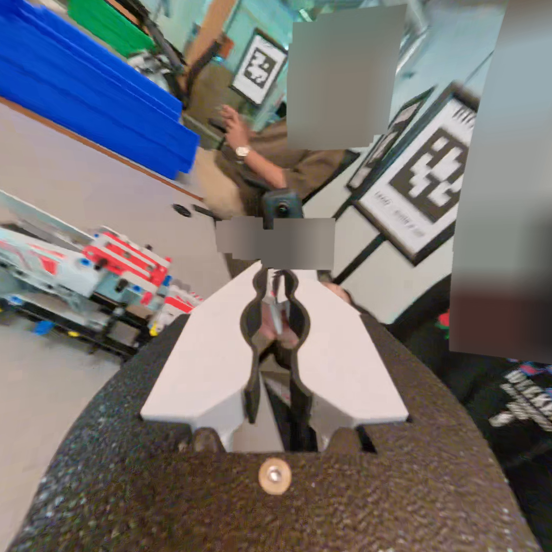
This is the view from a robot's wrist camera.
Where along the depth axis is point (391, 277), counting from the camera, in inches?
Around 103.8 in.

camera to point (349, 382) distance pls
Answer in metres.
Around 0.070 m.

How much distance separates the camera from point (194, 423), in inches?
Around 2.4 in.

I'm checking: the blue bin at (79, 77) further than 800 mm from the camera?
No.

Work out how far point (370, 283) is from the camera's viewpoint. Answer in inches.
Around 109.5 in.

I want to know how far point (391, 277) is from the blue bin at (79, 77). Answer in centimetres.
Around 266.9 cm.

